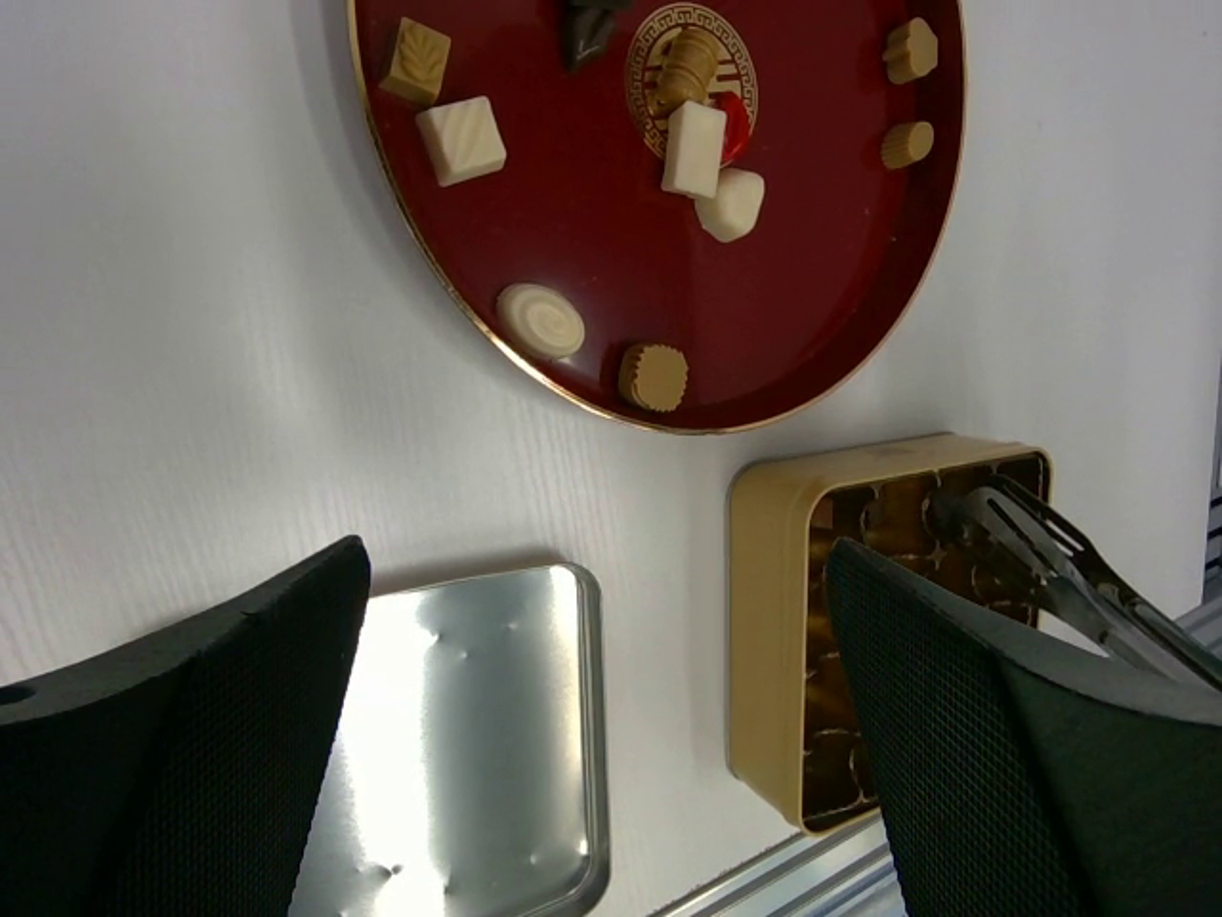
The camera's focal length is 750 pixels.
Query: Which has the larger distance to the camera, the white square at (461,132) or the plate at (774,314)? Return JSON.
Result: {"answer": "plate"}
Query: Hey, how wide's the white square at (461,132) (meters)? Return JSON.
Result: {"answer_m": 0.027}
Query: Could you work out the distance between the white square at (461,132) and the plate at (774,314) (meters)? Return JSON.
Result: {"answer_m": 0.173}
